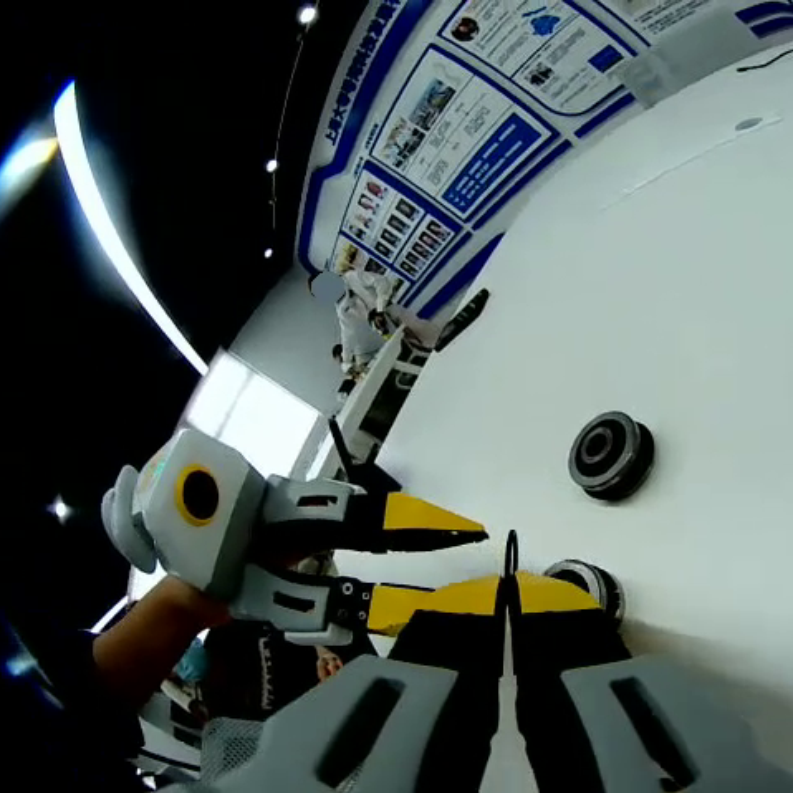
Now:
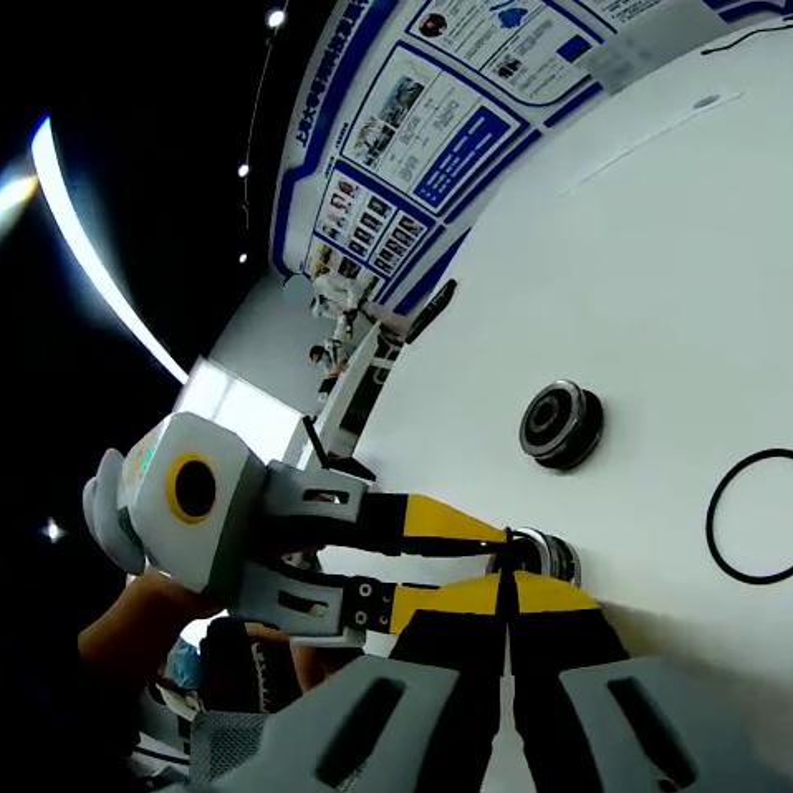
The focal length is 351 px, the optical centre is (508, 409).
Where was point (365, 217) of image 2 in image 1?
[392, 219]
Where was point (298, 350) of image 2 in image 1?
[322, 345]
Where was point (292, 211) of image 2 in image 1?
[319, 208]
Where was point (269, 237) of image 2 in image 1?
[295, 233]
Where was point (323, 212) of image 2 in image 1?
[351, 212]
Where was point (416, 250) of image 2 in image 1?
[442, 255]
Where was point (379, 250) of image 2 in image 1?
[405, 253]
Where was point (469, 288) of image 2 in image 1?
[501, 302]
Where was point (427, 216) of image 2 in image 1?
[455, 221]
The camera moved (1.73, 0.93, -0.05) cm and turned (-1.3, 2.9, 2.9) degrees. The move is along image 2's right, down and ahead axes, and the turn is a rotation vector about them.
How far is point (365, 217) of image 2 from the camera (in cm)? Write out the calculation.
In image 1: (392, 219)
Lens distortion: too large to triangulate
Estimated depth ≈ 260.6 cm
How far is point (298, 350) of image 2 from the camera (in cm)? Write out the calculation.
In image 1: (322, 345)
Lens distortion: too large to triangulate
Estimated depth ≈ 362.0 cm
